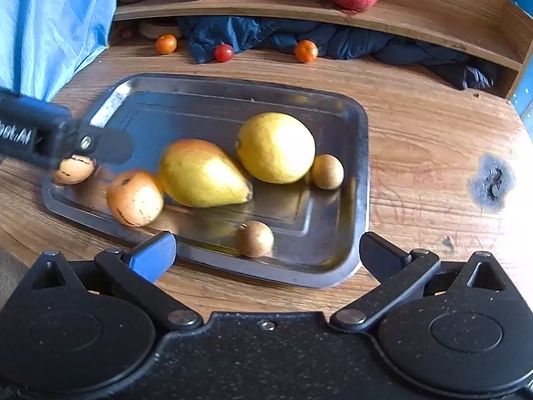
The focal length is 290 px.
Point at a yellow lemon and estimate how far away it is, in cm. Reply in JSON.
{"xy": [275, 147], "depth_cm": 20.5}
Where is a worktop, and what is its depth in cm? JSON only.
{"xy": [436, 147], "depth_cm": 26.5}
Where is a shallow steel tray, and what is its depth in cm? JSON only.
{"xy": [360, 147], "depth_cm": 25.1}
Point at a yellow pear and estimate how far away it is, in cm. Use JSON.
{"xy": [201, 174], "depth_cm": 19.5}
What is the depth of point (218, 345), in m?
0.048
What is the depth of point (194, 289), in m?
0.185
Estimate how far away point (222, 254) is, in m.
0.191
